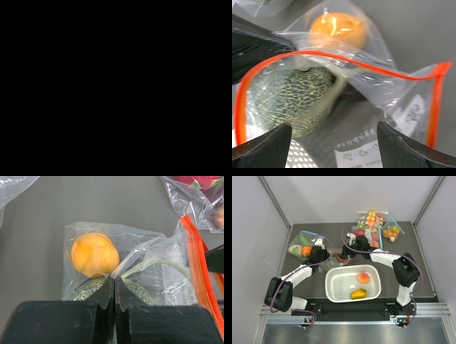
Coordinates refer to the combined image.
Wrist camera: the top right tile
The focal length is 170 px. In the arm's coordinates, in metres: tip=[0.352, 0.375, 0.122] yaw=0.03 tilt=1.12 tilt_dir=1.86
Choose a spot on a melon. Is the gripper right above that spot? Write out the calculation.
Melon: at (292, 102)
Spot straight below the gripper: (370, 128)
Error right in the picture ≈ -0.054 m
Error up in the picture ≈ 0.025 m
Picture right, in the arm's axes = (cos(yaw), sin(yaw)) = (cos(0.03), sin(0.03)) = (1.000, 0.030)
Picture up, in the arm's axes = (-sin(yaw), cos(yaw)) = (-0.030, 1.000)
Move = error right · picture right + error up · picture up = -0.054 · (1.000, 0.030) + 0.025 · (-0.030, 1.000) = (-0.055, 0.023) m
Goal = tip + move = (0.352, 0.375) + (-0.055, 0.023) = (0.297, 0.398) m
Distance to move = √((-0.055)² + 0.023²) = 0.060 m
Lined up (within 0.02 m)? 0.060 ≥ 0.02, so no
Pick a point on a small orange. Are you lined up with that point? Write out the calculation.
Small orange: at (338, 27)
Spot straight below the gripper: (370, 128)
Error right in the picture ≈ -0.012 m
Error up in the picture ≈ 0.117 m
Picture right, in the arm's axes = (cos(yaw), sin(yaw)) = (cos(0.03), sin(0.03)) = (1.000, 0.030)
Picture up, in the arm's axes = (-sin(yaw), cos(yaw)) = (-0.030, 1.000)
Move = error right · picture right + error up · picture up = -0.012 · (1.000, 0.030) + 0.117 · (-0.030, 1.000) = (-0.016, 0.117) m
Goal = tip + move = (0.352, 0.375) + (-0.016, 0.117) = (0.336, 0.492) m
Distance to move = √((-0.016)² + 0.117²) = 0.118 m
Lined up (within 0.02 m)? 0.118 ≥ 0.02, so no
